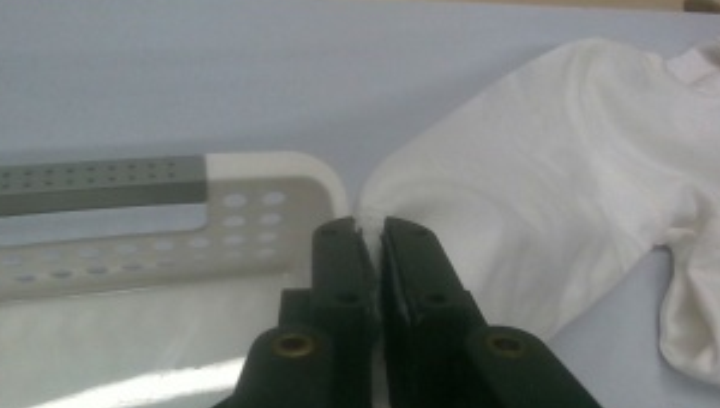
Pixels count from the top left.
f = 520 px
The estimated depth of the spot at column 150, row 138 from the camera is 25.7 cm.
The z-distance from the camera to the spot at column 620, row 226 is 30.2 cm.
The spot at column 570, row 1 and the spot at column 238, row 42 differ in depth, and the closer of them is the spot at column 238, row 42.
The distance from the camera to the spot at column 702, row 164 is 33.2 cm.
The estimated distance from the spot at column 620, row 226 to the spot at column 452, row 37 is 15.5 cm.
